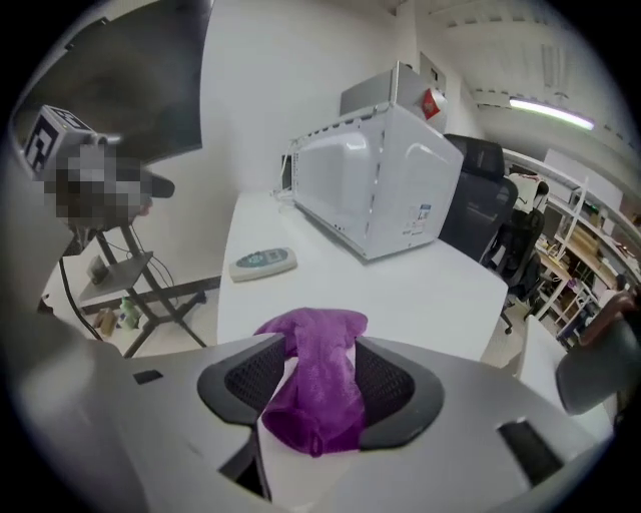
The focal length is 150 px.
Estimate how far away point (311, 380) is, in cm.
11.1
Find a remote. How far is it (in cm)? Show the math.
Position in the image: (265, 263)
Edges: (229, 272), (294, 255)
Apparent size = sqrt((294 - 229)^2 + (272 - 255)^2) = 67 px
True size ≈ 11.2 cm
Depth = focal length * true size / apparent size = 150 * 11.2 / 67 = 25.1 cm
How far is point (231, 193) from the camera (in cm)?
88.0
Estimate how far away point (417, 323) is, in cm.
18.0
